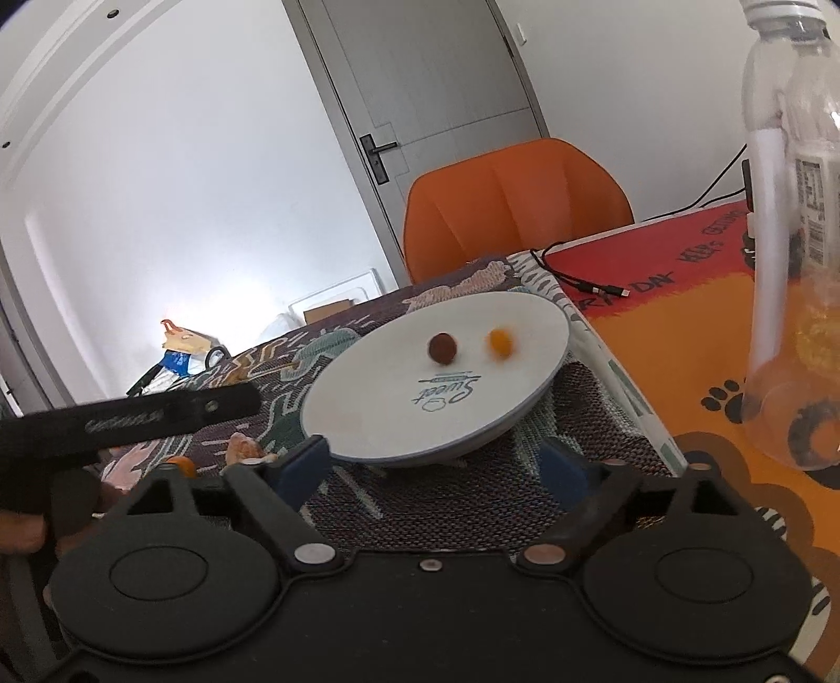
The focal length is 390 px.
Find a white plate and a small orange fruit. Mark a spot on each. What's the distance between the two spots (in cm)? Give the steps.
White plate: pixel (383, 404), depth: about 30.7 cm
Small orange fruit: pixel (500, 340), depth: about 30.0 cm
Difference in the image plane: about 10.4 cm
Depth difference = 30.7 - 30.0 = 0.7 cm
Total distance = sqrt(difference in the image plane^2 + depth difference^2) = sqrt(10.4^2 + 0.7^2) = 10.4 cm
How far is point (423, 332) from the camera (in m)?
0.358
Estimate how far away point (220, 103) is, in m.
1.380
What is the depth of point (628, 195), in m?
1.084
